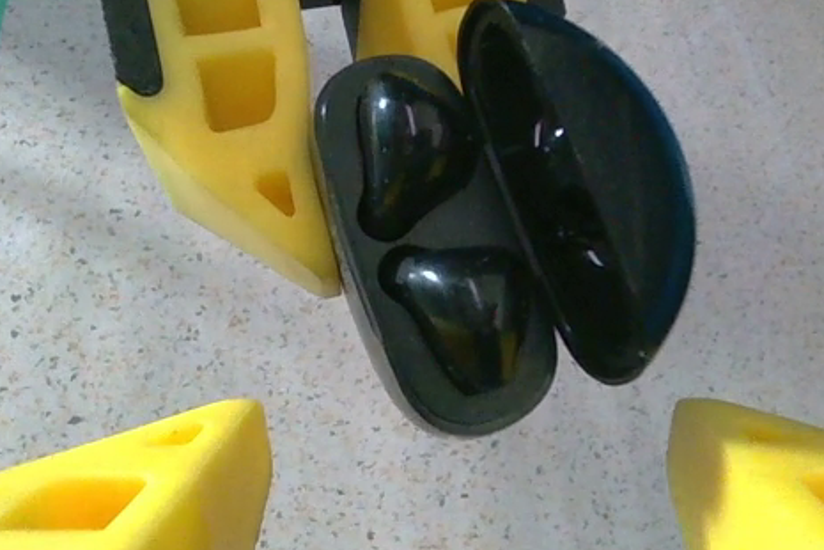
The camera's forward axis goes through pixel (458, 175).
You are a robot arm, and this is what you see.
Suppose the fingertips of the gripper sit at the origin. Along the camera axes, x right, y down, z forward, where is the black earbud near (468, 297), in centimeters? 0.0, -2.1, -1.5
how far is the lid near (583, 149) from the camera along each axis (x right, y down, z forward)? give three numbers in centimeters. 1.3, -0.3, 7.4
